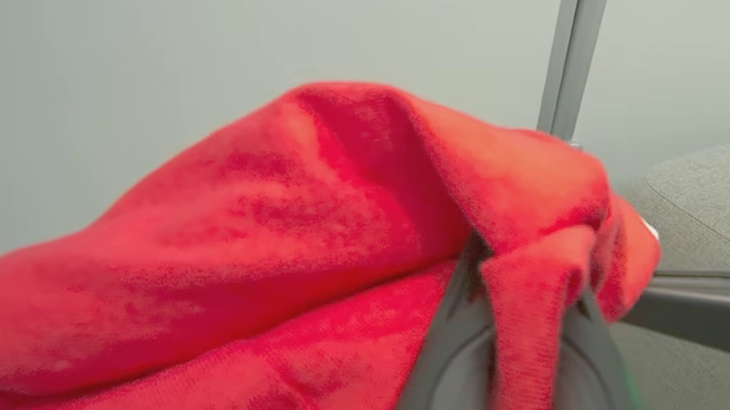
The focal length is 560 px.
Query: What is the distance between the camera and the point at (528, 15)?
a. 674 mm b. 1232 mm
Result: a.
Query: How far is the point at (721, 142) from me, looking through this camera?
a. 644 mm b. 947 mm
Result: b.
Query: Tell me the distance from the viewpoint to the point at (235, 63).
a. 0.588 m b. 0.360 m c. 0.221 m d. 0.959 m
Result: a.
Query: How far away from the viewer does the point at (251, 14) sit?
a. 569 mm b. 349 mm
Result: a.
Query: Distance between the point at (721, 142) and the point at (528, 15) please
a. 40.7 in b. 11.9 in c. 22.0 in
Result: c.
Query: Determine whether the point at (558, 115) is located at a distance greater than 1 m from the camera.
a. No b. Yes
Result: a.
